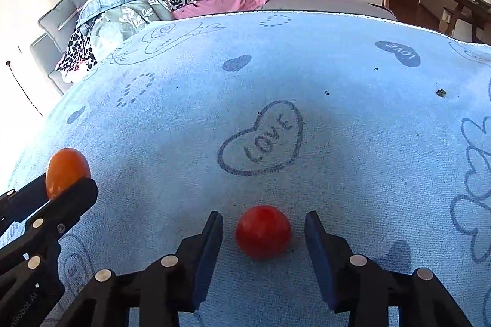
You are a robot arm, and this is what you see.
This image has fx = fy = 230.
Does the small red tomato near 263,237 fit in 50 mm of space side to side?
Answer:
Yes
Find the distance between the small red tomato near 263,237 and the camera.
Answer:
Around 110 mm.
